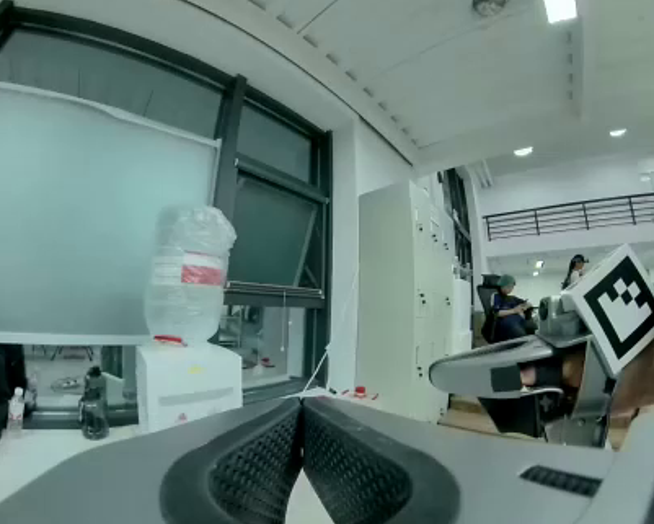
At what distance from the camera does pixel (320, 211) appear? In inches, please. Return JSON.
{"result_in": 84.8}
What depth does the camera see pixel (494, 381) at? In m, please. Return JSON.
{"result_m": 0.159}
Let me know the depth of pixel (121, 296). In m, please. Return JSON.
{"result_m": 0.991}
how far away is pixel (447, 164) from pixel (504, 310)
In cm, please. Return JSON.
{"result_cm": 194.8}
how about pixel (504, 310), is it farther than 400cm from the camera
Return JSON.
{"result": false}
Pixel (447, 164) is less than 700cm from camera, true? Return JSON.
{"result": true}
